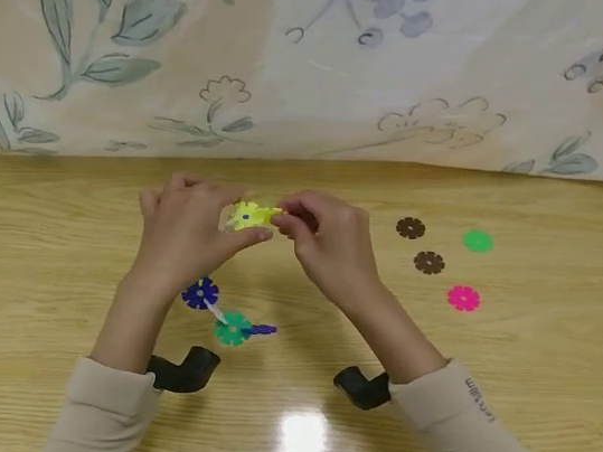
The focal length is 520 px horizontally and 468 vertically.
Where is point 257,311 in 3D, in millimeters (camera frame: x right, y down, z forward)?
(-47, 100, 548)

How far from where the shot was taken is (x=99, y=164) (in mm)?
668

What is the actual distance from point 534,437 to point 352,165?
393 millimetres

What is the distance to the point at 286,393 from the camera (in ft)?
1.622

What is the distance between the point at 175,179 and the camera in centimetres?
44.2

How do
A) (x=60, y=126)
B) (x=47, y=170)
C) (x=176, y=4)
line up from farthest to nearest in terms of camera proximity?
(x=47, y=170)
(x=60, y=126)
(x=176, y=4)

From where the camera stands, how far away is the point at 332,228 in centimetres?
41.4

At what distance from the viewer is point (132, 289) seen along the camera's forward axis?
0.360 m

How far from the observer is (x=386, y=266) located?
1.957 ft

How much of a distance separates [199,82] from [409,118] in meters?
0.211

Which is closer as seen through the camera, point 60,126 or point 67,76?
point 67,76

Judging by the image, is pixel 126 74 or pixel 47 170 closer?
pixel 126 74

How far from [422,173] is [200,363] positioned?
417mm

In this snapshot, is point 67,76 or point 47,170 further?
point 47,170

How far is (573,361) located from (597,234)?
18.6 centimetres

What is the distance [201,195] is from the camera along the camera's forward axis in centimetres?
39.2

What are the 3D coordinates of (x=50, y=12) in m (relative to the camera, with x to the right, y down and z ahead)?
(-0.223, -0.210, 0.468)

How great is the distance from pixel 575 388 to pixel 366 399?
0.743 ft

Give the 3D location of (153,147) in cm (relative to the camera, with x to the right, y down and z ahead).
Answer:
(-17.4, -10.3, 61.9)

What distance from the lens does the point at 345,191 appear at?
0.666 metres

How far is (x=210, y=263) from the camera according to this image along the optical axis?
401mm

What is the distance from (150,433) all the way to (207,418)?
0.183 ft

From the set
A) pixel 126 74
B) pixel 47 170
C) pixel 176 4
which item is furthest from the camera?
pixel 47 170
